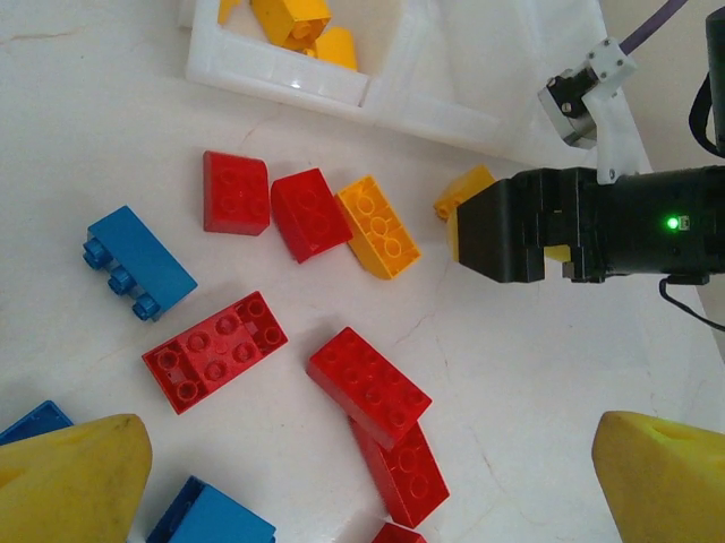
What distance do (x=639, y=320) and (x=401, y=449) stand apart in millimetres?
349

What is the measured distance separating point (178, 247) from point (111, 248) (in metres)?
0.047

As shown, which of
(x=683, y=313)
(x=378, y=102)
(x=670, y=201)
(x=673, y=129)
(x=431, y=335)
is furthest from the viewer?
(x=673, y=129)

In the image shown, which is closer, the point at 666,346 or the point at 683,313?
the point at 666,346

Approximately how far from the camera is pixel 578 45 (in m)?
0.416

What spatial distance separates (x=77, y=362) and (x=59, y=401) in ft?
0.056

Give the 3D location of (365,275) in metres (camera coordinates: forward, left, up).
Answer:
(0.293, -0.001, -0.003)

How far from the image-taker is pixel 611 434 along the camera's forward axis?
0.088m

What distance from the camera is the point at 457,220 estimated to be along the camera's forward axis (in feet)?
0.919

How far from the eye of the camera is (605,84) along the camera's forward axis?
0.807 feet

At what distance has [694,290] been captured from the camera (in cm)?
55.8

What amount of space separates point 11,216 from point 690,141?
737 millimetres

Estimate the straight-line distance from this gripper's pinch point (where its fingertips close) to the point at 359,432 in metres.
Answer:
0.170

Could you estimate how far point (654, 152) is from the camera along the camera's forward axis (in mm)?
629

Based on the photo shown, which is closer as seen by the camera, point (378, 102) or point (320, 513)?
point (320, 513)

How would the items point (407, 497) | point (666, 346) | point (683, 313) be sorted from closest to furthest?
point (407, 497) → point (666, 346) → point (683, 313)

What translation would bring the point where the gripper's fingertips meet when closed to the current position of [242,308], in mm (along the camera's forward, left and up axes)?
(132, 62, 16)

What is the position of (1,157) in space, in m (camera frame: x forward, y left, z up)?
(0.202, 0.166, 0.052)

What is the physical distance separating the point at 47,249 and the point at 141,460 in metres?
0.157

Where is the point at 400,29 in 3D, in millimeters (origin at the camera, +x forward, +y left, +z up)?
(264, -22, 144)

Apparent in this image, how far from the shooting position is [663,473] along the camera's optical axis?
0.073 metres

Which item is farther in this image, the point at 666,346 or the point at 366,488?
the point at 666,346

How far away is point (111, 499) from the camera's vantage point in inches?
3.24

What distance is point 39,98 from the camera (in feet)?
0.711

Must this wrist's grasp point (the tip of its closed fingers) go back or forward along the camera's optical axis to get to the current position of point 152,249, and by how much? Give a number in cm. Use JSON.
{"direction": "forward", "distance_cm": 10.4}

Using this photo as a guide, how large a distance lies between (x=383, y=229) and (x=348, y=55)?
0.115 m

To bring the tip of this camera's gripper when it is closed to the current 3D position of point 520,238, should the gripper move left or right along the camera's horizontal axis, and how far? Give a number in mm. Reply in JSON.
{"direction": "right", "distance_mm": 87}
